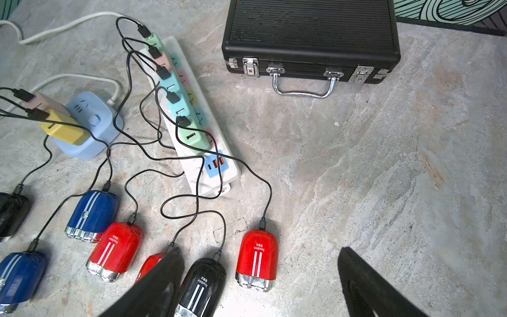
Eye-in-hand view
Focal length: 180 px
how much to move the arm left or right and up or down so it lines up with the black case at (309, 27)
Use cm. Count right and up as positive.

(8.8, 13.8)

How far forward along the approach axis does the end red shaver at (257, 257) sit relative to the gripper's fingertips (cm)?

10.1

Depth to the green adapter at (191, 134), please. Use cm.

25.2

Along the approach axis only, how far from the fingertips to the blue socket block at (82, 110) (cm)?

25.6

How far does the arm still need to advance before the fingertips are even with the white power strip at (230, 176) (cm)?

17.9

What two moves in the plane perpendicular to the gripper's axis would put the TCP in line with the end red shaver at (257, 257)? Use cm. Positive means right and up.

(-0.2, -14.1)

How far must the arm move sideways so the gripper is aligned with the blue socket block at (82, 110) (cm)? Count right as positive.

-32.0

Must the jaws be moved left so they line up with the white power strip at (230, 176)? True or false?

True.

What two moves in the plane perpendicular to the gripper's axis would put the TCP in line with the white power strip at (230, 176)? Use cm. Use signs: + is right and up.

(-4.5, -6.5)

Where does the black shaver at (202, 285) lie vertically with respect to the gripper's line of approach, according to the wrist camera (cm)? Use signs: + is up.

-16.7

